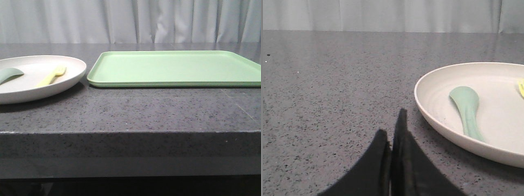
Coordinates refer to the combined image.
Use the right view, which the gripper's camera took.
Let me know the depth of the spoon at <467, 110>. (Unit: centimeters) 30.6 centimetres.
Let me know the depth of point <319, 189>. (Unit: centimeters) 21.4 centimetres.
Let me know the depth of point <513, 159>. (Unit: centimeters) 21.5 centimetres.
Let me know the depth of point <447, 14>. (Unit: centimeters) 73.8 centimetres.
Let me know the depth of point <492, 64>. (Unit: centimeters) 39.7 centimetres.
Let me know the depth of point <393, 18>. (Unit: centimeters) 75.0 centimetres.
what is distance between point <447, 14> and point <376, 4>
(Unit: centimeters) It comes to 20.2 centimetres.
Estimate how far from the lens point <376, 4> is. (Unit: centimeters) It's roughly 73.5 centimetres from the lens.
